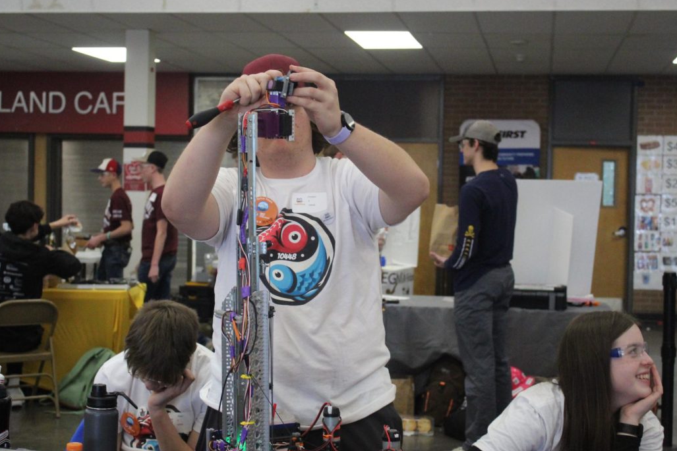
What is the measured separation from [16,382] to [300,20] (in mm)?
3602

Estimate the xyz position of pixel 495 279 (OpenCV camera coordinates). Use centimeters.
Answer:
(79, 27, 438)

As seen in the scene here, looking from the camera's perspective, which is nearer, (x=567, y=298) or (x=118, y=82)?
(x=567, y=298)

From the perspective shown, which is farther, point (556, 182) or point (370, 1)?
point (370, 1)

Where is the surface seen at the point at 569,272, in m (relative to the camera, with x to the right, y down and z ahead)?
(1.42, 0.29, 5.38)

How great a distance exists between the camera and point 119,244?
7484 millimetres

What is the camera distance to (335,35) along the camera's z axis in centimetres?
790

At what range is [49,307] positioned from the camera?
538cm

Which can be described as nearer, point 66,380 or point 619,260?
point 66,380

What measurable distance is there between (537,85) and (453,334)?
226 inches

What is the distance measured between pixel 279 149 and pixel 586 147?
29.3 feet

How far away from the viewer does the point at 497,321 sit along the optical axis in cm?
450

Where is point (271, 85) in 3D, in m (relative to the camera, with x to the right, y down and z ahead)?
(-0.11, -0.22, 1.40)

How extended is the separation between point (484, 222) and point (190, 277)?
719cm

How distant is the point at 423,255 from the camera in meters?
10.4

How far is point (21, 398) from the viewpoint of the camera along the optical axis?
208 inches

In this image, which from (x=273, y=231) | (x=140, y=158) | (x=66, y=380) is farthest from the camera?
(x=140, y=158)

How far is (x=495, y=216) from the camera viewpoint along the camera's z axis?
4.35 metres

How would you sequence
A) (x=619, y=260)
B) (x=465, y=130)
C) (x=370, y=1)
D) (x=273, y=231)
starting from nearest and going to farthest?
(x=273, y=231), (x=465, y=130), (x=370, y=1), (x=619, y=260)

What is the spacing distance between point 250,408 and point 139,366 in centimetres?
128

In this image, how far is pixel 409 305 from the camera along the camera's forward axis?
5.33 m

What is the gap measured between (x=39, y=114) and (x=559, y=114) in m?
6.51

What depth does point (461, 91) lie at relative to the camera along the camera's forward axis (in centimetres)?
1040
